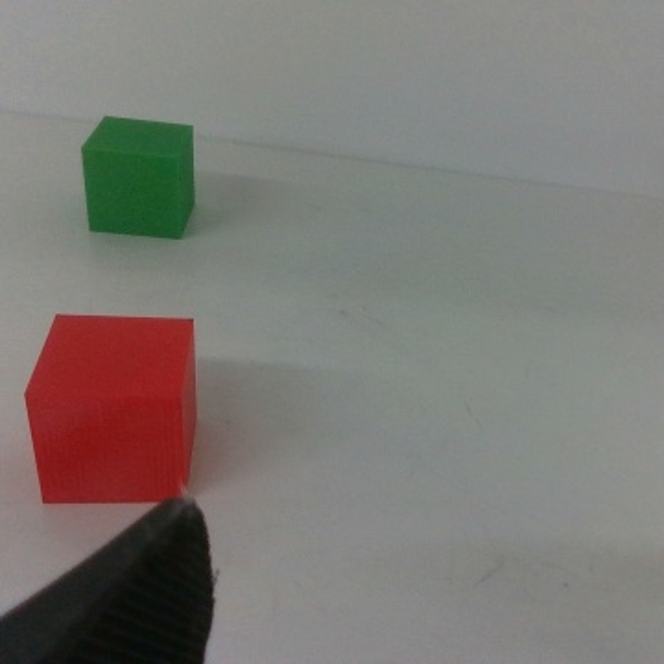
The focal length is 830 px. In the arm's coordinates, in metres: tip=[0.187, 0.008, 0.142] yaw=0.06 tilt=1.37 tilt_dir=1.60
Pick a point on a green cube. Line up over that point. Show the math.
Green cube: pixel (139, 176)
Going straight down, the gripper lands: below the image
Offset right in the image ≈ -0.151 m
Offset up in the image ≈ 0.360 m
Image right, in the arm's axes = (cos(yaw), sin(yaw)) = (cos(0.06), sin(0.06)) = (0.998, 0.060)
Image up, in the arm's axes = (-sin(yaw), cos(yaw)) = (-0.060, 0.998)
Move = offset right × image right + offset up × image up = -0.151 × (0.998, 0.060) + 0.360 × (-0.060, 0.998) = (-0.172, 0.350) m
New position = tip + move = (0.187, 0.008) + (-0.172, 0.350) = (0.015, 0.358) m
Length of the move = √((-0.172)² + 0.350²) = 0.390 m
Already lined up (within 0.02 m)? 0.390 ≥ 0.02, so no
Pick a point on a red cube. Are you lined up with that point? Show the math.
Red cube: pixel (113, 406)
Going straight down, the gripper lands: below the image
Offset right in the image ≈ -0.098 m
Offset up in the image ≈ 0.147 m
Image right, in the arm's axes = (cos(yaw), sin(yaw)) = (cos(0.06), sin(0.06)) = (0.998, 0.060)
Image up, in the arm's axes = (-sin(yaw), cos(yaw)) = (-0.060, 0.998)
Move = offset right × image right + offset up × image up = -0.098 × (0.998, 0.060) + 0.147 × (-0.060, 0.998) = (-0.107, 0.141) m
New position = tip + move = (0.187, 0.008) + (-0.107, 0.141) = (0.080, 0.149) m
Length of the move = √((-0.107)² + 0.141²) = 0.177 m
Lined up (within 0.02 m)? 0.177 ≥ 0.02, so no
